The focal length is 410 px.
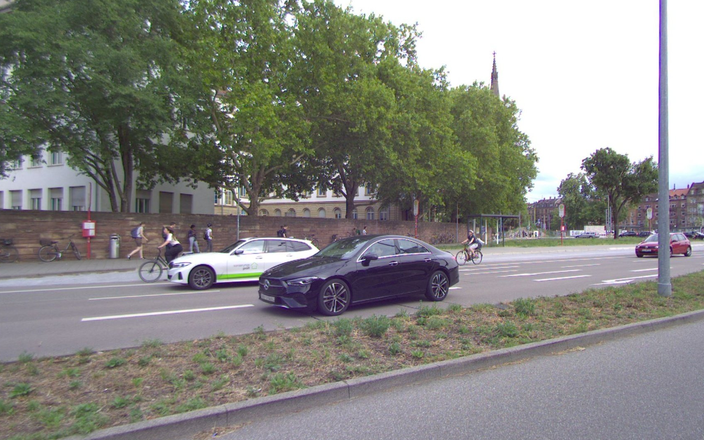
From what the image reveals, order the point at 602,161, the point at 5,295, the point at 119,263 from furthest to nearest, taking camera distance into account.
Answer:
the point at 602,161 → the point at 119,263 → the point at 5,295

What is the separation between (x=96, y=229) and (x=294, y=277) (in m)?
17.2

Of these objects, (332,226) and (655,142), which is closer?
(655,142)

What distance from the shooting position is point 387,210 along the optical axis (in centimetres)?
6352

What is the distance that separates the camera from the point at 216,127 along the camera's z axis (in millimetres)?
25636

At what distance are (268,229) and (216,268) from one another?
15.1 m

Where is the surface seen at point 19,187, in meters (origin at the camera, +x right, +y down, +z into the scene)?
(-24.73, -2.29, 30.88)

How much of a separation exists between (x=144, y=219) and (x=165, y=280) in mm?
10319

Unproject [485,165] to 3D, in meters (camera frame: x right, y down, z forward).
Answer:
(13.79, -5.36, 41.62)

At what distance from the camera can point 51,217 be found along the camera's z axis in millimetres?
19279

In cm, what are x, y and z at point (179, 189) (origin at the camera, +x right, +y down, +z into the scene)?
(-1396, -237, 3330)

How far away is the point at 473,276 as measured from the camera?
13.3m

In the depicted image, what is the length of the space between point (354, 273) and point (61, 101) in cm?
1570

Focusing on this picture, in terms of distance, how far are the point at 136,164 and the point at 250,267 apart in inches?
632

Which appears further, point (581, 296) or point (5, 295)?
point (5, 295)

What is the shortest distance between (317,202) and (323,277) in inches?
2423

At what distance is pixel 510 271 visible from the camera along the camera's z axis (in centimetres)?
1471

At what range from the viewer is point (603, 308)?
671cm

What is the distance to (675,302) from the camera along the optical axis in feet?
23.5

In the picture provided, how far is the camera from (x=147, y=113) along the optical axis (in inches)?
679

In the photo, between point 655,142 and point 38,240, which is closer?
point 655,142

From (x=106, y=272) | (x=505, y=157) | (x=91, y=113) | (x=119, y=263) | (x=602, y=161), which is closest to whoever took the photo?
(x=106, y=272)

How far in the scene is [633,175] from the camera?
47260mm
